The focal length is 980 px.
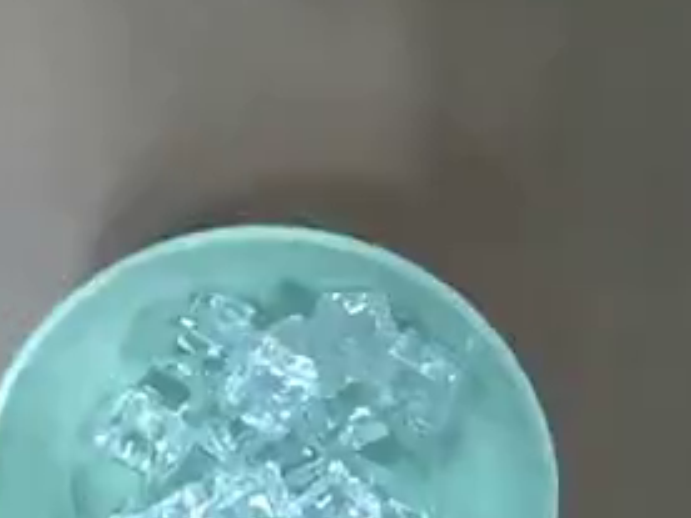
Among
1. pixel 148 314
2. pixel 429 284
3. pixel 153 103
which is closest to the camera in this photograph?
pixel 429 284

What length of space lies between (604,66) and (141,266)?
134mm

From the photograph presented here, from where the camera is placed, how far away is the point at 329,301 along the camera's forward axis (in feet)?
0.77

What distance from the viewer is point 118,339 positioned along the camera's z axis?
23.4cm

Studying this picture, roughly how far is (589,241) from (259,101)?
9.7 centimetres

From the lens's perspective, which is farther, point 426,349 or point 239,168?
point 239,168

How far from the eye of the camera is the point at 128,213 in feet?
0.86

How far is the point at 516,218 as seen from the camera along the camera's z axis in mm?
267

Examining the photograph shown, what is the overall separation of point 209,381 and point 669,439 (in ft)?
0.43

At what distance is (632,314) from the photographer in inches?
10.71

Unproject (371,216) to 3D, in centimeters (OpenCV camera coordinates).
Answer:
(0.7, -1.1, 26.5)

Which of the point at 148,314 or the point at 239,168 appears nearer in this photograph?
the point at 148,314

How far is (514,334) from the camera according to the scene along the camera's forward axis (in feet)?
0.89

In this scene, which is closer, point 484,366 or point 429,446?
point 484,366

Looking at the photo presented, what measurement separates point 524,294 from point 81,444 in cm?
12.5

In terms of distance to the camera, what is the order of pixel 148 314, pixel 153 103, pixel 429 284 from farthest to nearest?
pixel 153 103
pixel 148 314
pixel 429 284

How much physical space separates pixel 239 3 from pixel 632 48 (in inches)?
4.06

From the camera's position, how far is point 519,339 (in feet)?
0.89

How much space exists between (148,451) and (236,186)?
7.4cm

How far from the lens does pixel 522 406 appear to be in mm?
217

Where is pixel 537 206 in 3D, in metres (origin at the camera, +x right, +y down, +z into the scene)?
(0.051, -0.014, 0.267)

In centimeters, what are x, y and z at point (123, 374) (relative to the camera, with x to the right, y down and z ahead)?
(-5.6, 2.9, 24.2)

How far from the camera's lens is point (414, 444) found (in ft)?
0.81
